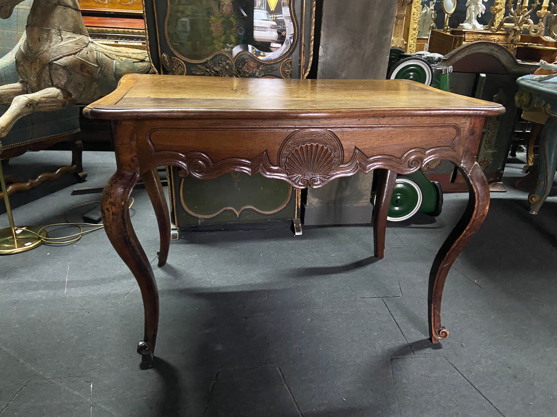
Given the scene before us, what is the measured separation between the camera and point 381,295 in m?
1.68

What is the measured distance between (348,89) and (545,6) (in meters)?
4.20

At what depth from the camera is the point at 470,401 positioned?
1188 mm

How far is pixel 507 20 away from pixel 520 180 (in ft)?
9.34

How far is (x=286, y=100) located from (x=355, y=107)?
0.75 ft

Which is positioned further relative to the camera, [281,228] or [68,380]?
[281,228]

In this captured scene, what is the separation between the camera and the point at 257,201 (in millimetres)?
2148

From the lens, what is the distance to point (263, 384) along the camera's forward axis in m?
1.23

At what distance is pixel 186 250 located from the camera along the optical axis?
6.61ft

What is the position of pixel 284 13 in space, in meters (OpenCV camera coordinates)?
(0.03, -0.93, 1.75)

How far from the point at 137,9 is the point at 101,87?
1436 millimetres

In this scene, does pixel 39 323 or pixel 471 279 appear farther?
pixel 471 279

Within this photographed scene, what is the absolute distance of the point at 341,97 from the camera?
4.00 ft

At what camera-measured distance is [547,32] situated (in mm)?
4660

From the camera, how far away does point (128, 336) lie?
1.40 metres

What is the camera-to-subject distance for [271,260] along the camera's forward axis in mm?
1941

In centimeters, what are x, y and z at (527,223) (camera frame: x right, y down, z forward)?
(163, 10, 239)

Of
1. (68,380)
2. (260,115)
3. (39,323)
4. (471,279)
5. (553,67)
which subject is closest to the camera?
(260,115)

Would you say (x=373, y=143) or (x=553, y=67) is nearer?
(x=373, y=143)

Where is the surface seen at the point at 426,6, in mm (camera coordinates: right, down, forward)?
(1771, -2417, 4371)

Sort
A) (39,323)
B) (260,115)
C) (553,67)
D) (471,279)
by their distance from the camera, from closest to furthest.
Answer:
(260,115) < (39,323) < (471,279) < (553,67)

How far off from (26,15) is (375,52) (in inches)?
98.0

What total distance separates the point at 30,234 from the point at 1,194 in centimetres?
33
